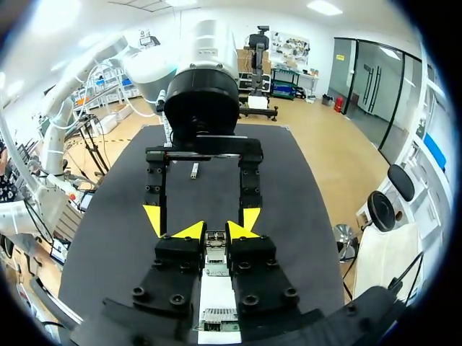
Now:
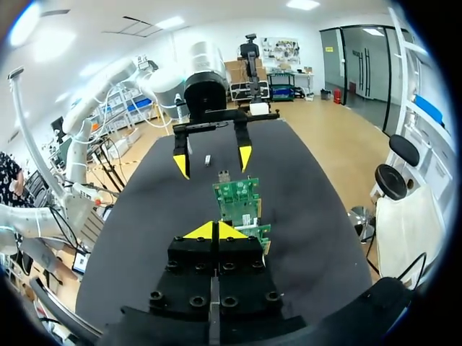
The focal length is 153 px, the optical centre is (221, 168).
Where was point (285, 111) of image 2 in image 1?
[284, 109]
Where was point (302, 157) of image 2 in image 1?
[306, 185]
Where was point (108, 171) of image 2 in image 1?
[92, 150]
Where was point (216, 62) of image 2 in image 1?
[228, 51]
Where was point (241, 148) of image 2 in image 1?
[246, 209]
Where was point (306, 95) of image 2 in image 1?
[307, 97]
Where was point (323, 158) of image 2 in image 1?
[316, 167]
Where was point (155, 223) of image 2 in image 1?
[129, 246]
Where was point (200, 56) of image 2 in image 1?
[206, 38]
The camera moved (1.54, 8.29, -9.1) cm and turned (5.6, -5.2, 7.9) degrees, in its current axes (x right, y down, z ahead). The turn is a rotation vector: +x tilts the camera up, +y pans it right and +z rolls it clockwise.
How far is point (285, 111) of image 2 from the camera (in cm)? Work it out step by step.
Same point in image 1: (284, 109)
Lens distortion: too large to triangulate
Estimated depth ≈ 274.3 cm
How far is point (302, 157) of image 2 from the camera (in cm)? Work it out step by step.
Same point in image 1: (306, 185)
Lens distortion: too large to triangulate
Estimated depth ≈ 44.6 cm
